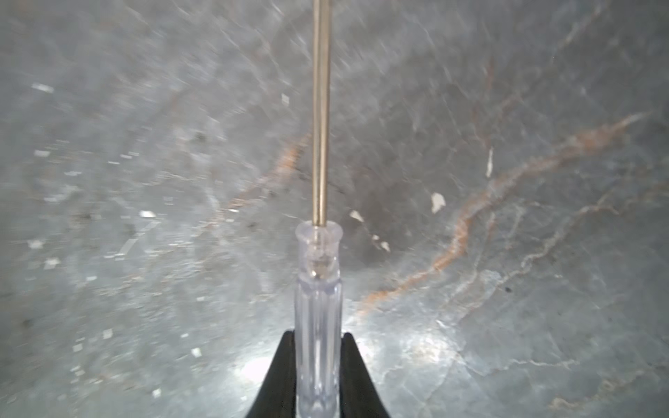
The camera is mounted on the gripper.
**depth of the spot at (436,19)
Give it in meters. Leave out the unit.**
0.131

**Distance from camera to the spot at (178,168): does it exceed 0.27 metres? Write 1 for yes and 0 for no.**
0

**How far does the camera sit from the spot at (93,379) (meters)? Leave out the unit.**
0.196

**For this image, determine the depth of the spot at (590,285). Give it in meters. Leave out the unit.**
0.120

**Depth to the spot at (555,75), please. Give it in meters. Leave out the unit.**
0.120

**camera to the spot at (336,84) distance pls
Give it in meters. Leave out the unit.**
0.144

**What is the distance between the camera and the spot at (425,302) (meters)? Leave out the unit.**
0.137

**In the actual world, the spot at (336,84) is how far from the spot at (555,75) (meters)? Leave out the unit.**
0.114

